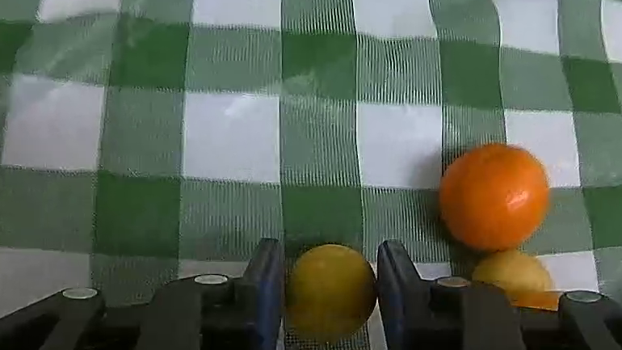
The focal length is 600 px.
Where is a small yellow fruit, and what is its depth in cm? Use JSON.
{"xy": [330, 290], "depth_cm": 13.7}
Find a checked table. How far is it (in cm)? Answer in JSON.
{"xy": [269, 21], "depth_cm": 22.4}
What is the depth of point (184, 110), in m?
0.20
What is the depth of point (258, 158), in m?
0.20
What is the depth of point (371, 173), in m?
0.21
